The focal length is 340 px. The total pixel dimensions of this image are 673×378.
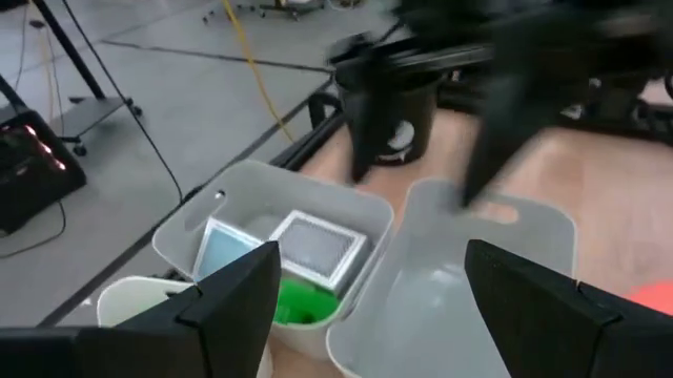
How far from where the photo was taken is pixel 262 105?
2519 mm

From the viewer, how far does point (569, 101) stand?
0.15 metres

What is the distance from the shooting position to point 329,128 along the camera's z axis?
0.54m

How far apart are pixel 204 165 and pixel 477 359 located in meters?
2.00

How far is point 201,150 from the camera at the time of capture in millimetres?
2158

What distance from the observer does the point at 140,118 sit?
259.0cm

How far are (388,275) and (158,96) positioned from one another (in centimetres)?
311.1

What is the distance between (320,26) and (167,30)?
6.423ft

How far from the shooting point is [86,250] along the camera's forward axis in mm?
1610

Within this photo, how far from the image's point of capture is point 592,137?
46.9 cm

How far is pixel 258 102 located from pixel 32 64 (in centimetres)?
241.5

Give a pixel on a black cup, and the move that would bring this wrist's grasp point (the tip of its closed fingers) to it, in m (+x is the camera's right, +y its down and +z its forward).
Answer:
[394,121], offset (0.027, -0.066, 0.116)

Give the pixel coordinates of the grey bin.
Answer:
(463,284)

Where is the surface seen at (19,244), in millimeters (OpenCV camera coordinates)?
(-1612, 260, 1699)

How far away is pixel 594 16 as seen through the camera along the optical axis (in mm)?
124

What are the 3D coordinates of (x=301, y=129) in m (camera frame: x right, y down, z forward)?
(-0.244, -0.403, 2.184)

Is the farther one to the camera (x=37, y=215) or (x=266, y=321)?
(x=37, y=215)

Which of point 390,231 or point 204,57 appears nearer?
point 390,231
